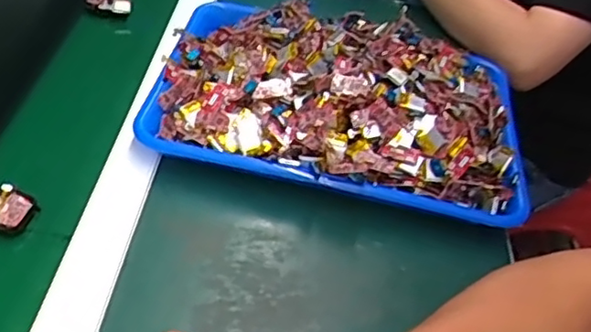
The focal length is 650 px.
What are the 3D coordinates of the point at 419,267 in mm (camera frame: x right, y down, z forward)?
(96, 79, 504)

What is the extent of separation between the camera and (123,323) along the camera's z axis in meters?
0.417

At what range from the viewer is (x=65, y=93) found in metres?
0.684

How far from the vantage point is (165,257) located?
472 millimetres

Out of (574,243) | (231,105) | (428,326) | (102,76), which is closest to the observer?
(428,326)

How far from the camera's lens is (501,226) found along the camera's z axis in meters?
0.518

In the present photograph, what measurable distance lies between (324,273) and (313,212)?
6.8cm

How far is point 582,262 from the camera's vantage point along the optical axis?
0.432 meters

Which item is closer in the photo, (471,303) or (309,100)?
(471,303)

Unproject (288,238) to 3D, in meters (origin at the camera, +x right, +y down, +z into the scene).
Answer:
(-0.005, 0.056, 0.503)

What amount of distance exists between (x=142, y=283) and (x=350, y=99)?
8.78 inches

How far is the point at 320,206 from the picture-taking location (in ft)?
1.778

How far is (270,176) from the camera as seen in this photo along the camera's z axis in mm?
532

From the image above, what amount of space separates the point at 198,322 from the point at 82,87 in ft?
1.168

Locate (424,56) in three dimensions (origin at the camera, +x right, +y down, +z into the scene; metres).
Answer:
(0.123, -0.105, 0.620)

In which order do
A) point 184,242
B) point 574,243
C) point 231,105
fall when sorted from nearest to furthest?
point 184,242 → point 231,105 → point 574,243

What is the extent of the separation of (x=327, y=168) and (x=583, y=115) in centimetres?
48.5

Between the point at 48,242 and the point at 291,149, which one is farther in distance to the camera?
the point at 291,149

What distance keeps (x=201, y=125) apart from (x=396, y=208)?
0.579 ft

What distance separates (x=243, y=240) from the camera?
494mm

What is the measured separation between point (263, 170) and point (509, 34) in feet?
1.228

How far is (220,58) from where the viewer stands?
1.922 feet

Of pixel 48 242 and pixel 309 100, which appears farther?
pixel 309 100
